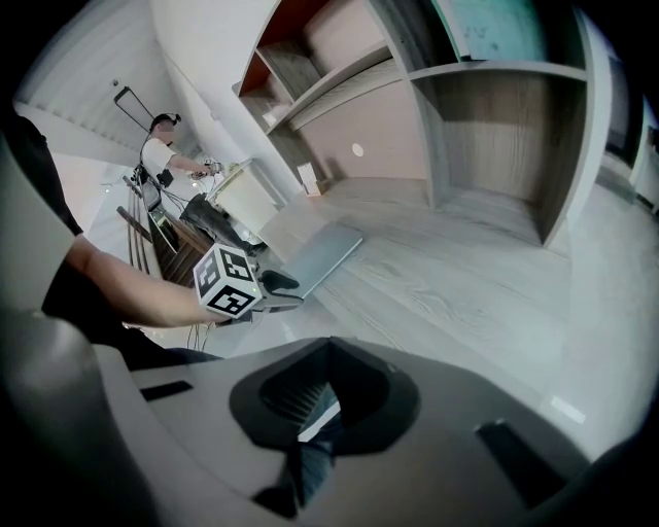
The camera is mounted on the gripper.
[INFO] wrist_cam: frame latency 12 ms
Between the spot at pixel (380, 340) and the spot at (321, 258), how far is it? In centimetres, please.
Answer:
23.4 centimetres.
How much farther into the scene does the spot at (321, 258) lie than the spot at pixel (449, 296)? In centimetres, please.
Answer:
18.3 centimetres.
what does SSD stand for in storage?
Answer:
solid-state drive
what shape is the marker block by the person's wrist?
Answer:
a cube
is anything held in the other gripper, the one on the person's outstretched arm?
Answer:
Yes, it looks to be holding a flat grey panel-like object.
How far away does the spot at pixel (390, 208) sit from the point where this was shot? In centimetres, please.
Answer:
39.0 centimetres.
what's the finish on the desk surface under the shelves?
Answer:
pale wood grain
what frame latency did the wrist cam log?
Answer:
12 ms
